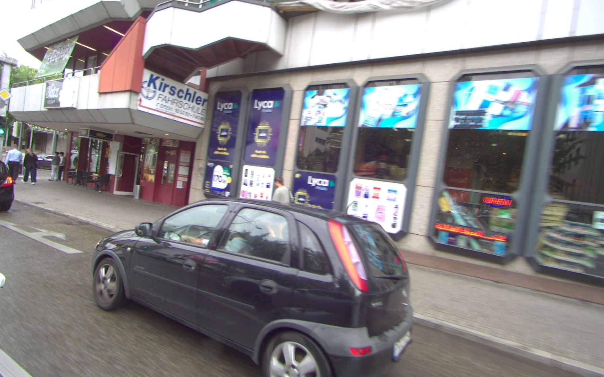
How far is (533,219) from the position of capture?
6.08 meters

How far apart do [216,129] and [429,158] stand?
7.50 m

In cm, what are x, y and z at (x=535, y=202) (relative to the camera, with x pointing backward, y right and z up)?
(-610, 451, -25)

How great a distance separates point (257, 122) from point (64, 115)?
8549mm

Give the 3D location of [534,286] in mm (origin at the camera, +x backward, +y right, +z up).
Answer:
(-6060, 4490, -1821)

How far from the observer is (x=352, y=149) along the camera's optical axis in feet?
27.5

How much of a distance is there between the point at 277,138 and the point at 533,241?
6.91 metres

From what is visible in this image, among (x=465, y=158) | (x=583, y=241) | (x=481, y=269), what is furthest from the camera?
(x=465, y=158)

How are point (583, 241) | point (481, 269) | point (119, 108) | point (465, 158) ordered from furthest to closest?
1. point (119, 108)
2. point (465, 158)
3. point (481, 269)
4. point (583, 241)

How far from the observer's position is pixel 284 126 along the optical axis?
31.9ft

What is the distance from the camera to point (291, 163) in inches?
380

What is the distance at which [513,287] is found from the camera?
6.18 meters

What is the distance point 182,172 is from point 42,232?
720cm

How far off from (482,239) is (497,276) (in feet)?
2.46

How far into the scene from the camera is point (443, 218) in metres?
7.75

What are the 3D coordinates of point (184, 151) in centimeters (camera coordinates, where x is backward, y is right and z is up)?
(-1402, -518, 158)

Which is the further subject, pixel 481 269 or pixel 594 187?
pixel 594 187

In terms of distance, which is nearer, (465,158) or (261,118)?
(465,158)

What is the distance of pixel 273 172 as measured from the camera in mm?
9894

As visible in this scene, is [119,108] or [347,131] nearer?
[347,131]

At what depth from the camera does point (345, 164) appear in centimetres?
849

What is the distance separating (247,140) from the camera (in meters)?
10.5

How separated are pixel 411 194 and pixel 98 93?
10.5 meters
